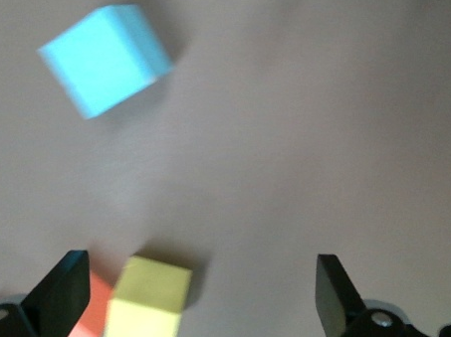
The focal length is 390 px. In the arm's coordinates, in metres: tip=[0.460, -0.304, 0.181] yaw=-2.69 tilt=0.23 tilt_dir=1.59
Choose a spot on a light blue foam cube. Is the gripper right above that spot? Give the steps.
Light blue foam cube: pixel (111, 55)
Where the gripper would land: (236, 136)
Offset right in the image ≈ -0.084 m
Offset up in the image ≈ 0.079 m
Image right, in the arm's axes = (cos(yaw), sin(yaw)) = (cos(-2.69), sin(-2.69)) = (-0.900, -0.436)
Image up, in the arm's axes = (-sin(yaw), cos(yaw)) = (0.436, -0.900)
Move = offset right × image right + offset up × image up = -0.084 × (-0.900, -0.436) + 0.079 × (0.436, -0.900) = (0.110, -0.034) m
Target = tip + move = (0.460, -0.304) + (0.110, -0.034) = (0.570, -0.338) m
Length of the move = √(0.110² + (-0.034)²) = 0.115 m
Lined up (within 0.02 m)? 0.115 ≥ 0.02, so no
